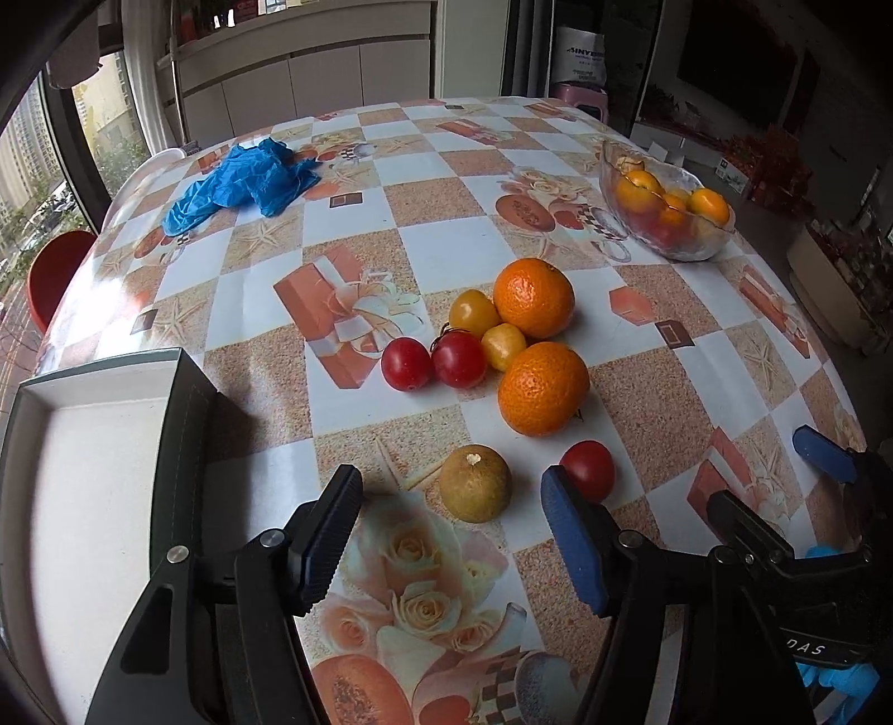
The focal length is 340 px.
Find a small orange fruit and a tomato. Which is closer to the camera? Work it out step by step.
Small orange fruit: pixel (705, 202), depth ≈ 18.8 cm
Tomato: pixel (407, 366), depth ≈ 13.4 cm
Compare the depths: 13.4 < 18.8
Closer to the camera: tomato
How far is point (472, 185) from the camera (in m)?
0.244
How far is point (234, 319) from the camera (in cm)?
16.6
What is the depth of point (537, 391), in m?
0.116
